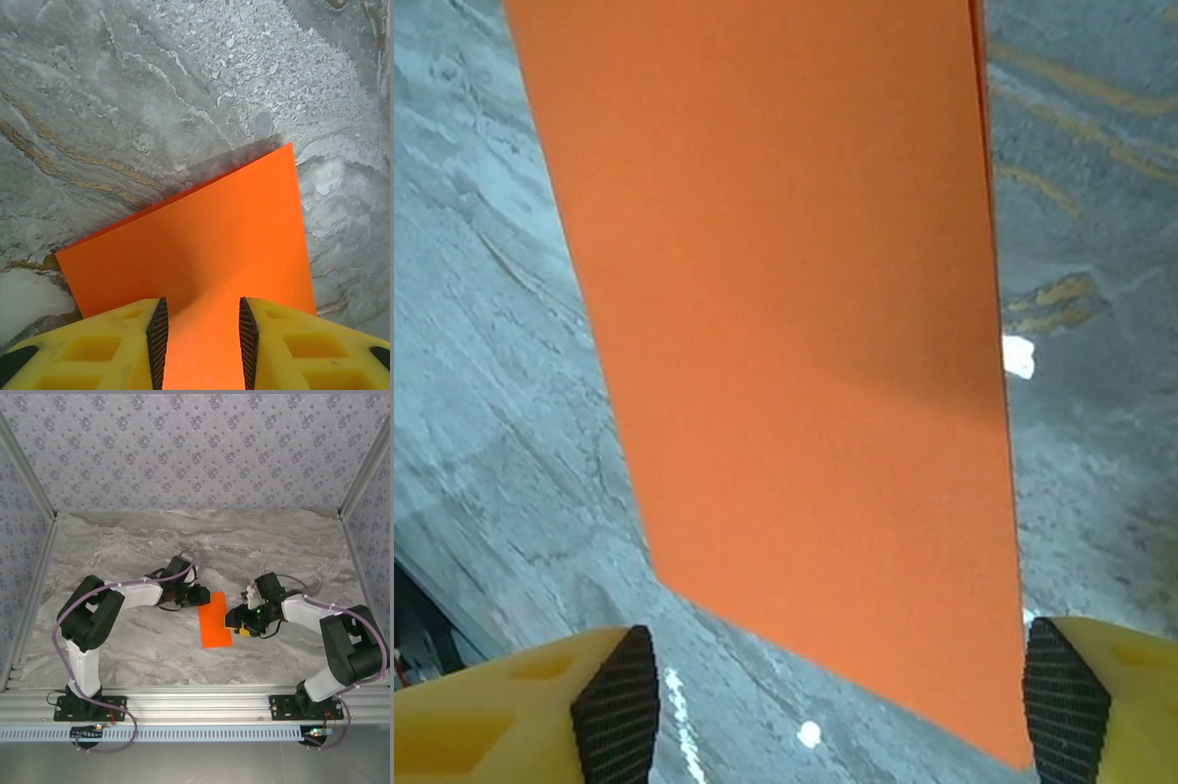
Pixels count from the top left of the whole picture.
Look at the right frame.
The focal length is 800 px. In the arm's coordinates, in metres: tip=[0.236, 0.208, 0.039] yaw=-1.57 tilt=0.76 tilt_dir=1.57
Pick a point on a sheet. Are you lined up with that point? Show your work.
Sheet: at (769, 236)
Spot straight below the gripper: (981, 540)
Error right in the picture ≈ -0.039 m
Error up in the picture ≈ 0.037 m
Picture right, in the arm's axes = (cos(yaw), sin(yaw)) = (cos(-1.57), sin(-1.57)) = (0.001, -1.000)
Picture up, in the arm's axes = (-sin(yaw), cos(yaw)) = (1.000, 0.001)
Move = error right × picture right + error up × picture up = -0.039 × (0.001, -1.000) + 0.037 × (1.000, 0.001) = (0.037, 0.039) m
Goal = tip + move = (0.236, 0.208) + (0.037, 0.039) = (0.273, 0.247) m
Distance to move = √(0.037² + 0.039²) = 0.054 m
Lined up (within 0.02 m)? 0.054 ≥ 0.02, so no
